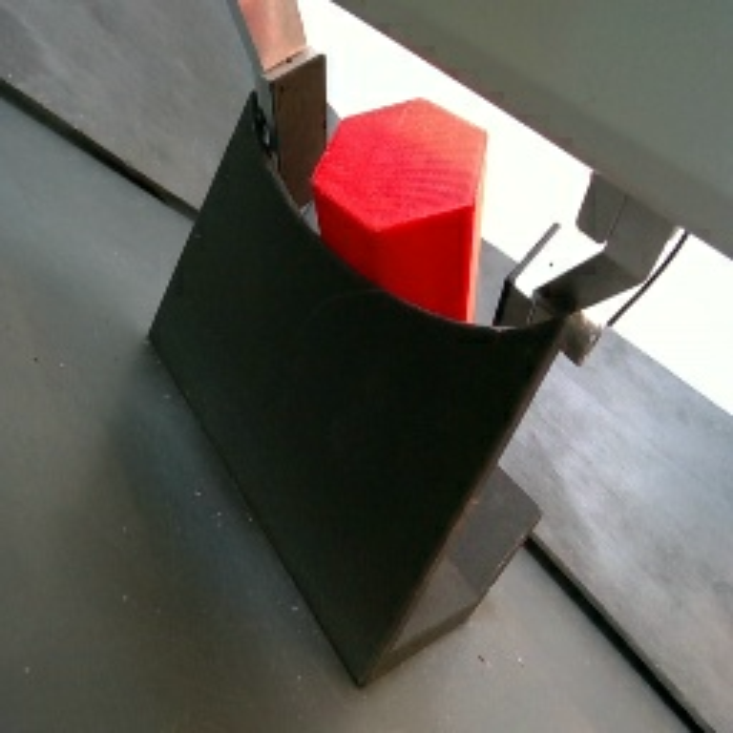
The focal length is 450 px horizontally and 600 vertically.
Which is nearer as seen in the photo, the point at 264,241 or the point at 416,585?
the point at 416,585

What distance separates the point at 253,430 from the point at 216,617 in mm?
47

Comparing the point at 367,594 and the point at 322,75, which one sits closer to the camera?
the point at 367,594

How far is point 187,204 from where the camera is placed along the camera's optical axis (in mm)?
373

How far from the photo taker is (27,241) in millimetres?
154

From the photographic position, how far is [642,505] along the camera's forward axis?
0.30 metres

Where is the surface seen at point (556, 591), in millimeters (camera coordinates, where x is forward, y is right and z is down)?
(268, 120, 100)

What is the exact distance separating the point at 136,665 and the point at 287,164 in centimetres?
11.6

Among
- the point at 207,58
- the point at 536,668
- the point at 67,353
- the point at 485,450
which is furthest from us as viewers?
the point at 207,58

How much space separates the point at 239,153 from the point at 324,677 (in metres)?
0.12

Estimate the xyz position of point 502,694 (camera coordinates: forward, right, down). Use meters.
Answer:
(0.137, 0.045, 0.075)

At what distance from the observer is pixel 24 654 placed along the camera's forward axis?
62mm

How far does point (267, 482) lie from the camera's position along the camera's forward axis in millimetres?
123

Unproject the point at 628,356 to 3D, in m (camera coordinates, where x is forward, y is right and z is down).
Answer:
(0.388, 0.236, -0.009)

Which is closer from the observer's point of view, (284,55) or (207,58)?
(284,55)

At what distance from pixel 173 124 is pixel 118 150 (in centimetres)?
5.6

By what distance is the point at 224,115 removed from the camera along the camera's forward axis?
0.42 metres

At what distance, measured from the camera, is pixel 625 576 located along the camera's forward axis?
277 mm

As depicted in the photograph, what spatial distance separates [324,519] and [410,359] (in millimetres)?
37

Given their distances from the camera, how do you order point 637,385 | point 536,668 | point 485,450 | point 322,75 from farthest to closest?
1. point 637,385
2. point 536,668
3. point 322,75
4. point 485,450

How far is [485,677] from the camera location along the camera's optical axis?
13.8cm

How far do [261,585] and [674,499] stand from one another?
0.32m

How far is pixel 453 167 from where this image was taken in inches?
4.68
